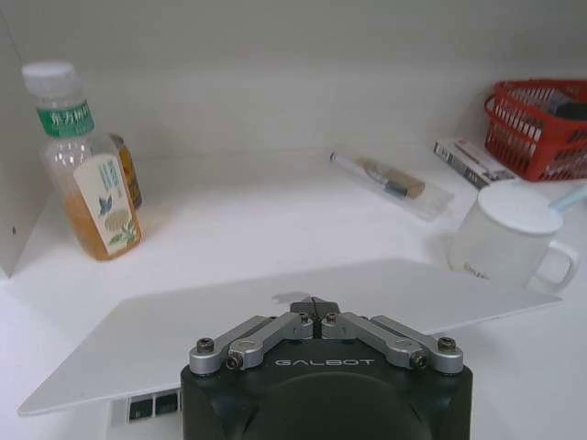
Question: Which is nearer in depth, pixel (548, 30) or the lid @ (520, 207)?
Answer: lid @ (520, 207)

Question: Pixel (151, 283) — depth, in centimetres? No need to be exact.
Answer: 37

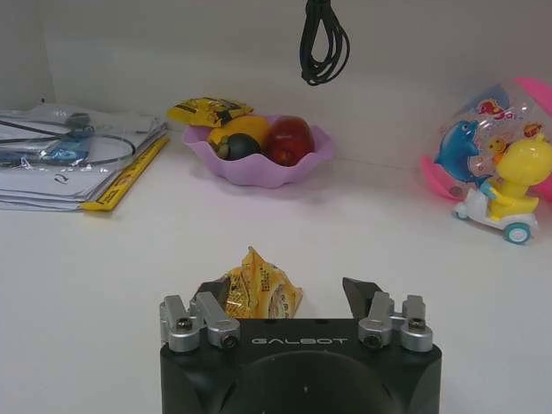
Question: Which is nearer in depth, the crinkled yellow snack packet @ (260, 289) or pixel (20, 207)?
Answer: crinkled yellow snack packet @ (260, 289)

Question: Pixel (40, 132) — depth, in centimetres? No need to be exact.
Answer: 45

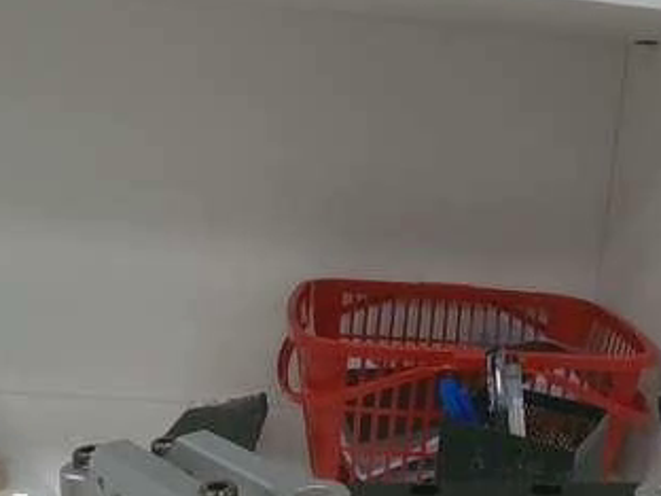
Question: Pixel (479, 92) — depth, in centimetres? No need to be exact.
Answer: 64

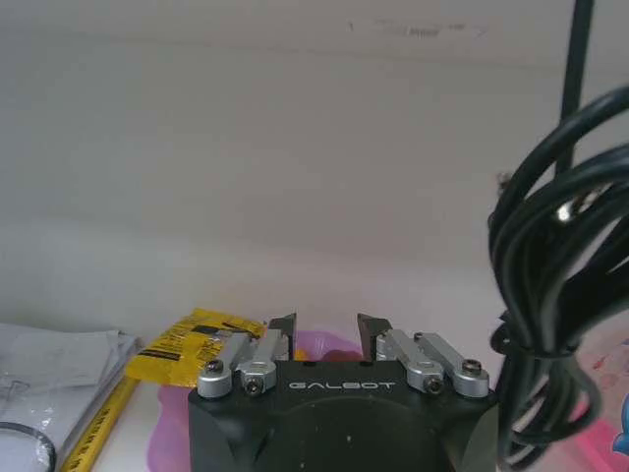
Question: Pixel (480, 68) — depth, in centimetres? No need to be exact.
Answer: 37

